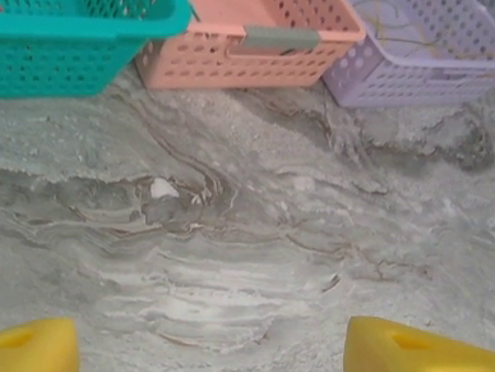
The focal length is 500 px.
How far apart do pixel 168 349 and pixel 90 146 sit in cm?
15.6

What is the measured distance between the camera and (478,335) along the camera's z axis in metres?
0.436

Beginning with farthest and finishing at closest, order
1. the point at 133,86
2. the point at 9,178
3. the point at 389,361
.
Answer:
the point at 133,86, the point at 9,178, the point at 389,361

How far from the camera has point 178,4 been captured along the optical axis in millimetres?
329

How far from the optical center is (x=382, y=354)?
3.13 inches

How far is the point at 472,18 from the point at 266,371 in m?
0.535

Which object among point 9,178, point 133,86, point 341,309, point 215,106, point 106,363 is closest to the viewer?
point 106,363

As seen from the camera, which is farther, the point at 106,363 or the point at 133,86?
the point at 133,86

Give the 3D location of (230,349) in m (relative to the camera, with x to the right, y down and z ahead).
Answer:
(-0.012, 0.105, 0.328)

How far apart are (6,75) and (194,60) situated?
14.8 cm

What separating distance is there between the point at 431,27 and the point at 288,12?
25.5cm

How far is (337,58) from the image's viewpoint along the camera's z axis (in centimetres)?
50.7

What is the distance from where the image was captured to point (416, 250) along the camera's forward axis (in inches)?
18.10

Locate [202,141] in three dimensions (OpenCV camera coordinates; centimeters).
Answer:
(-3.8, -3.8, 41.7)

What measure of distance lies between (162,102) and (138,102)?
0.87 inches

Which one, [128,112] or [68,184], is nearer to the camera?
[68,184]

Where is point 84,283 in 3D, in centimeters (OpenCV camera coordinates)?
(-10.1, 6.0, 30.7)

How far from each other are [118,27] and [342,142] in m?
0.275

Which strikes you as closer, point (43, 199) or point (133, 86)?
point (43, 199)

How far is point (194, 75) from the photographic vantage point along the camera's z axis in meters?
0.424

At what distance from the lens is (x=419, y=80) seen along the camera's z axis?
0.526 m

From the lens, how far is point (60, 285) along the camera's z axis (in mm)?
299

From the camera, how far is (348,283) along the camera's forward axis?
0.405 meters
